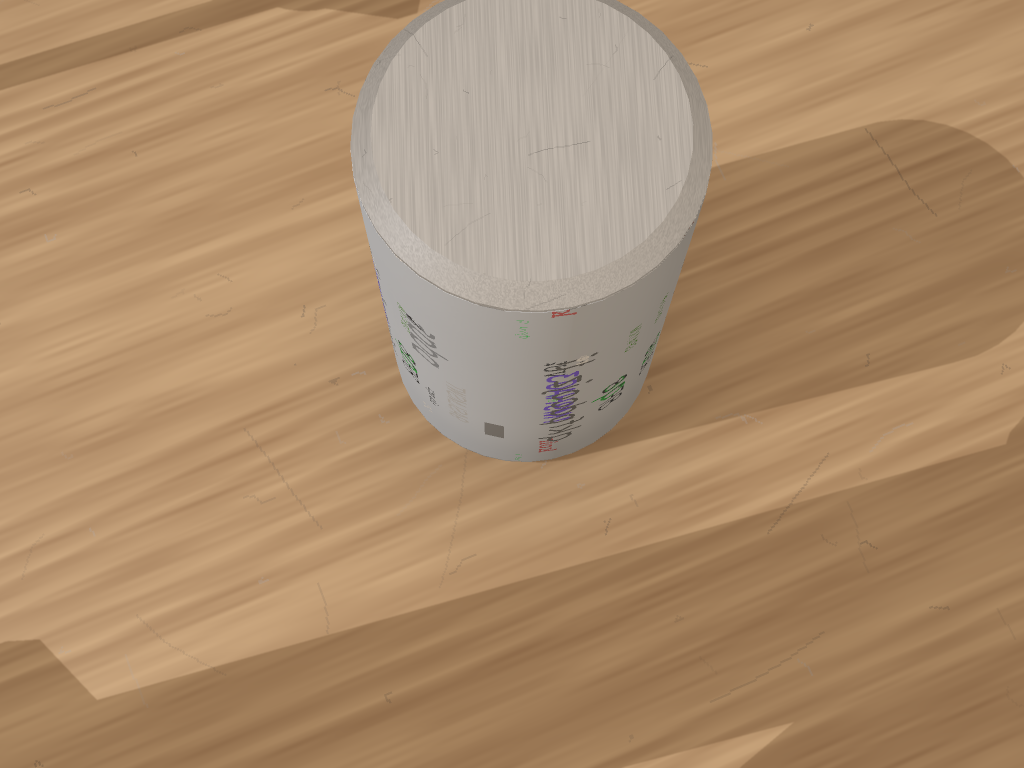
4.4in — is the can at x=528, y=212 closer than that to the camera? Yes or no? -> No
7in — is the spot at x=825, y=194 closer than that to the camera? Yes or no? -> No
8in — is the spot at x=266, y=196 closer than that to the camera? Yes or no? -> No
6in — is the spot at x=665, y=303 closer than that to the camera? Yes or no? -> No
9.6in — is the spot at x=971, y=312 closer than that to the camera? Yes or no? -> No
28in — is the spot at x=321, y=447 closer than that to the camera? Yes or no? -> Yes
